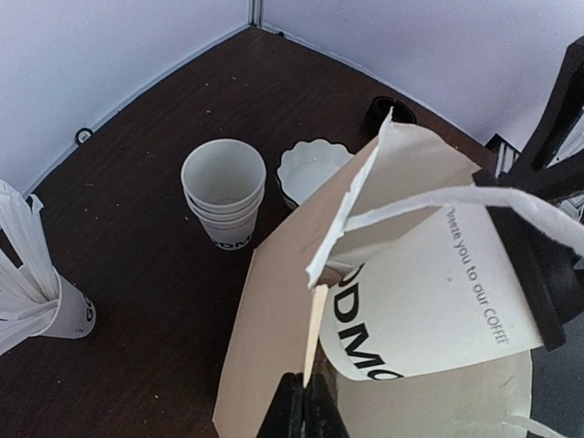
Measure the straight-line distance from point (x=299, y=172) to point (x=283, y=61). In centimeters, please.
~32.7 cm.
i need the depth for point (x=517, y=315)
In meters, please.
~0.086 m.
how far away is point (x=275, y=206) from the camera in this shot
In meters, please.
~0.456 m.
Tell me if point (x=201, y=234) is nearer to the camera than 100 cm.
Yes.
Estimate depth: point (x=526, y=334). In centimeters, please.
~8.6 cm.
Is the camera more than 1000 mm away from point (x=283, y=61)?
No.
